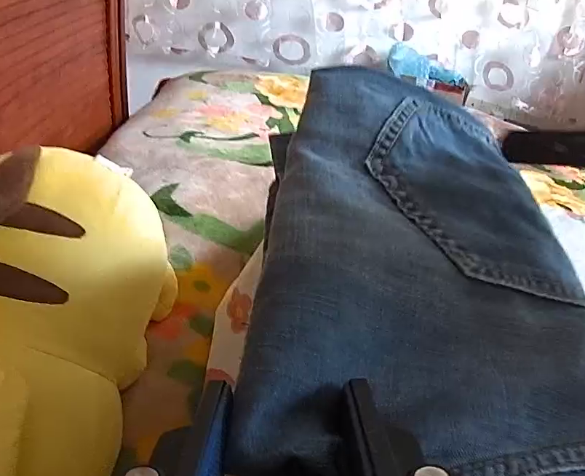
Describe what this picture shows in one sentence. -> A folded pair of blue jeans fills much of the view above a bed with a floral cover, with a yellow plush toy on the left and a pale curtain with ring patterns behind.
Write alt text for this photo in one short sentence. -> Folded blue jeans and a yellow plush toy on a floral bedspread.
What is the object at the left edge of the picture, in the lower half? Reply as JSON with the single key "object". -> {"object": "yellow plush toy with brown stripes"}
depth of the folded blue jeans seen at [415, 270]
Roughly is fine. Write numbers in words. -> Fifteen centimetres.
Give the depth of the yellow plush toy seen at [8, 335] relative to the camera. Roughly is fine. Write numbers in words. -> Twenty-seven centimetres.
